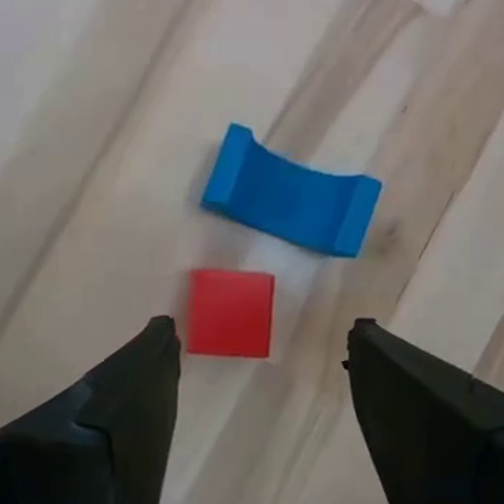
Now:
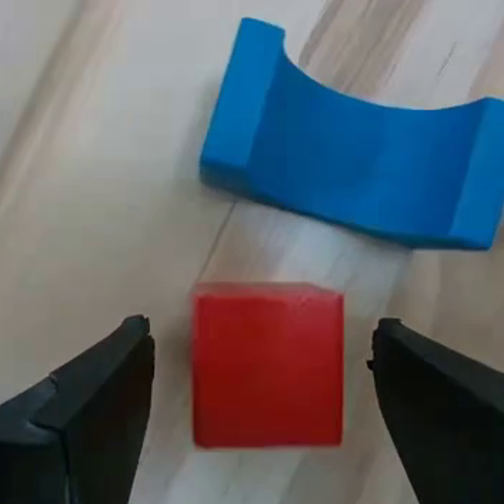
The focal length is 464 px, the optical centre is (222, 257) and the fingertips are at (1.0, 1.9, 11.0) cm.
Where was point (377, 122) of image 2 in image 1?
[304, 180]
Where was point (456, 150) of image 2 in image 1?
[342, 202]
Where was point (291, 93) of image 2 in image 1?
[256, 163]
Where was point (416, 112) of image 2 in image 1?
[327, 176]
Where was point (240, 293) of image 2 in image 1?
[220, 273]
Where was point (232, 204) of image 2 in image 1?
[219, 221]
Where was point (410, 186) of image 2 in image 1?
[317, 219]
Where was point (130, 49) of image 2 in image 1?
[164, 123]
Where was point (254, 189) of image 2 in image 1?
[232, 214]
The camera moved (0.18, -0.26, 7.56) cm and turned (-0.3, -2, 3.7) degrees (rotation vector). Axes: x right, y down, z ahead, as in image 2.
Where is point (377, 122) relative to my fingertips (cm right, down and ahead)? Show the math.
In image 1: (304, 180)
Lens distortion: small
Without the rotation = (304, 180) rotated by (0.3, 2, -3.7) degrees = (316, 171)
Parallax in x = 316 - 377 = -61 px
Pixels from centre = 316 - 222 = 94 px
Depth = (focal length · move right - pixels from centre · move ahead) / parallax = (464 · 0.18 - 94 · 7.56) / (-61) = (83.52 - 710.64) / (-61) = -627.12 / (-61) = 10.3 cm
Right of the camera = (x - centre x) · depth / focal length = (377 - 222) · 10.3 / 464 = 3.4 cm
Down from the camera = (y - centre y) · depth / focal length = (122 - 257) · 10.3 / 464 = -3.0 cm
Offset = (right, down, depth) - fingertips = (3.4, -3.0, 10.3) - (1.0, 1.9, 11.0) = (2.4, -4.9, -0.7) cm
Between the fingers? no
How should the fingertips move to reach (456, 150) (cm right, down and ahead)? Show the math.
In image 1: (342, 202)
Lens distortion: small
Without the rotation = (342, 202) rotated by (0.3, 2, -3.7) degrees = (356, 191)
Parallax in x = 356 - 456 = -100 px
Pixels from centre = 356 - 222 = 134 px
Depth = (focal length · move right - pixels from centre · move ahead) / parallax = (464 · 0.18 - 134 · 7.56) / (-100) = (83.52 - 1013.04) / (-100) = -929.52 / (-100) = 9.3 cm
Right of the camera = (x - centre x) · depth / focal length = (456 - 222) · 9.3 / 464 = 4.7 cm
Down from the camera = (y - centre y) · depth / focal length = (150 - 257) · 9.3 / 464 = -2.1 cm
Offset = (right, down, depth) - fingertips = (4.7, -2.1, 9.3) - (1.0, 1.9, 11.0) = (3.7, -4.0, -1.7) cm
Between the fingers? no
